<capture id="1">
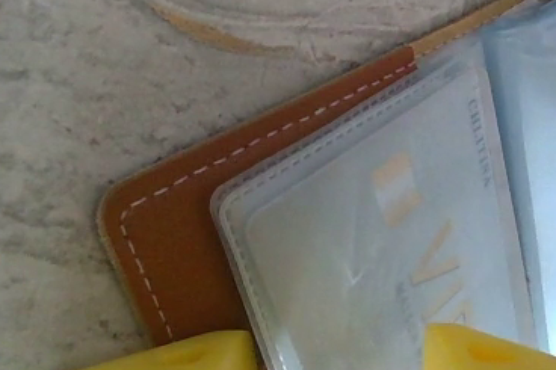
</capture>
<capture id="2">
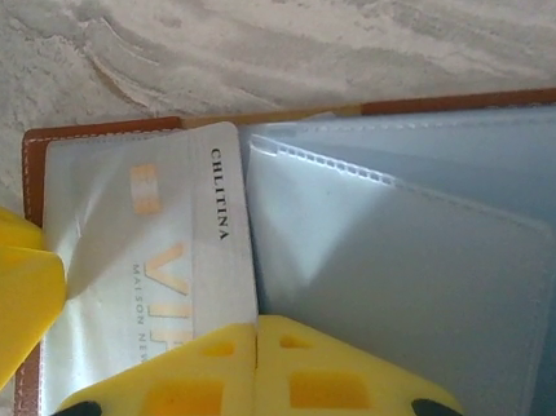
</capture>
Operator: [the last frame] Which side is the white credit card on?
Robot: left
